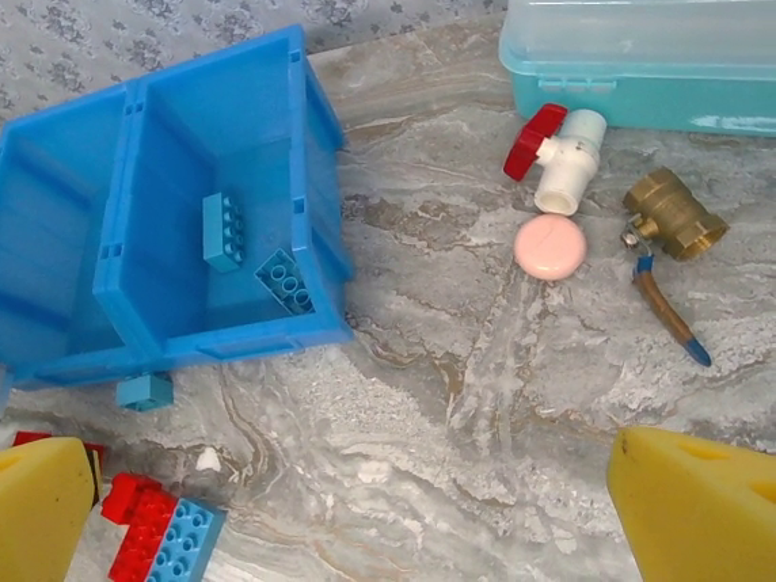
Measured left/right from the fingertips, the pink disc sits 14.6 cm to the right.
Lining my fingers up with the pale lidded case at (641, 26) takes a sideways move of 18.5 cm to the right.
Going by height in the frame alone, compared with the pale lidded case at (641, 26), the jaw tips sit lower.
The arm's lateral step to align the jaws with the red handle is 14.0 cm to the right.
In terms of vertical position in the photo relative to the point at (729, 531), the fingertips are further up.
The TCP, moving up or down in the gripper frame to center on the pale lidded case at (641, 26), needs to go 6.3 cm up.
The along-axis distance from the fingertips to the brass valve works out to 25.6 cm.
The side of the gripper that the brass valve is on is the right.
